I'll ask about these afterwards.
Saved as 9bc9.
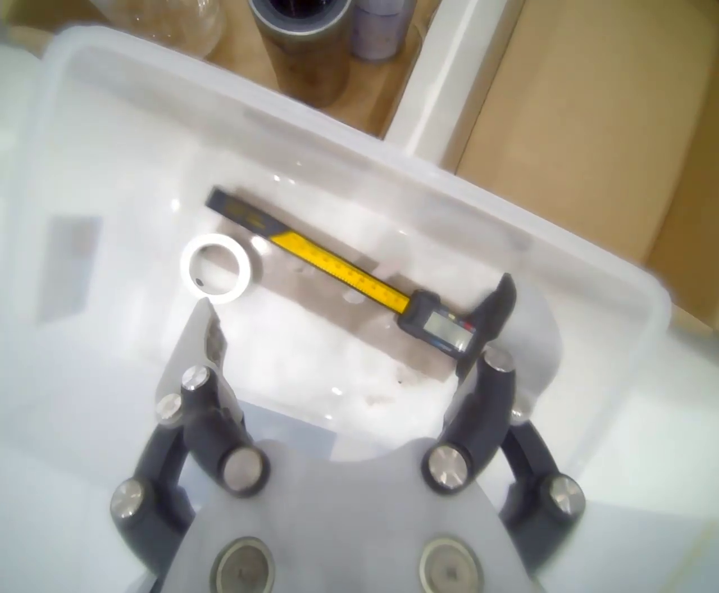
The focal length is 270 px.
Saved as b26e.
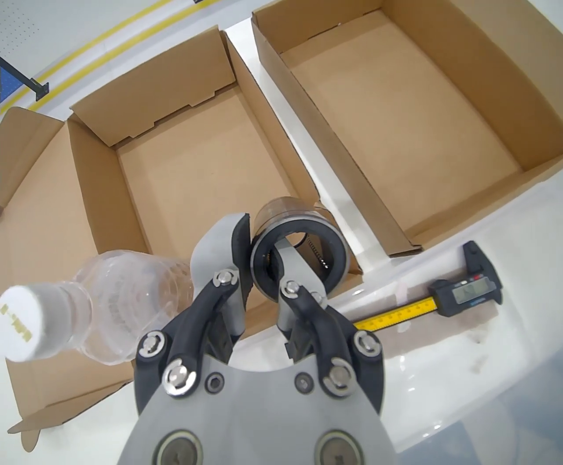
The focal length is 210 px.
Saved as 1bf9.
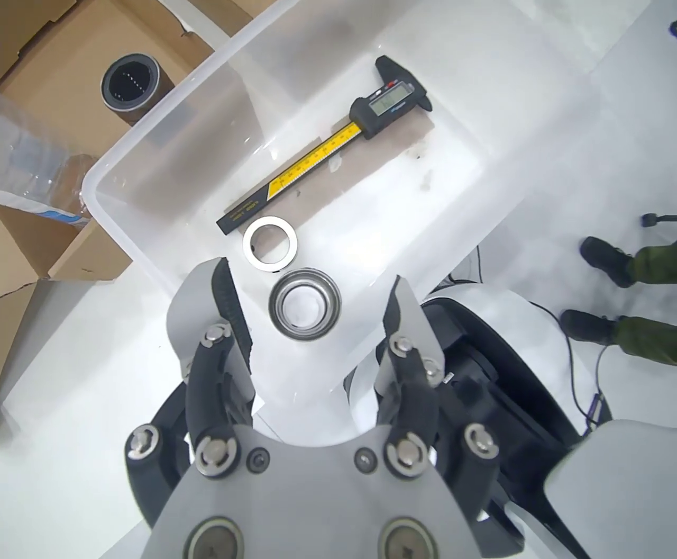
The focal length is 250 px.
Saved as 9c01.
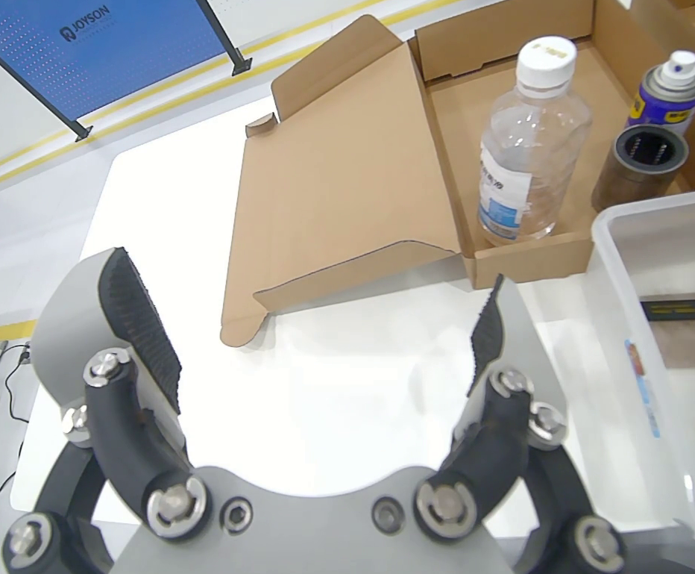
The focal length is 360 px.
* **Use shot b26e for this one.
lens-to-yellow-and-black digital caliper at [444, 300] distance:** 0.20 m
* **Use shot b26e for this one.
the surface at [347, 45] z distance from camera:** 0.28 m
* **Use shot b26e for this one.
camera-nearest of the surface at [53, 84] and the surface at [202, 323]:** The surface at [202, 323]
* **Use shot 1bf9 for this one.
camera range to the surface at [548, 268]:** 0.97 m
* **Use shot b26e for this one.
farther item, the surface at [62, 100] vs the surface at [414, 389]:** The surface at [62, 100]
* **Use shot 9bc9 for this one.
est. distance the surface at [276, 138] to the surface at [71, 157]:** 0.19 m
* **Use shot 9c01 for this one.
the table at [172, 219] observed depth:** 0.52 m
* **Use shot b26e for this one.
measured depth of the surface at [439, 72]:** 0.26 m
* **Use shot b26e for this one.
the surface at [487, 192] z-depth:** 0.23 m
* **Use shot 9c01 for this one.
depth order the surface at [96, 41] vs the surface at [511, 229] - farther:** The surface at [96, 41]
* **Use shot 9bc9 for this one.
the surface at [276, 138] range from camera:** 0.13 m
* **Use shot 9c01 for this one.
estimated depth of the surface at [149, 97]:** 2.39 m
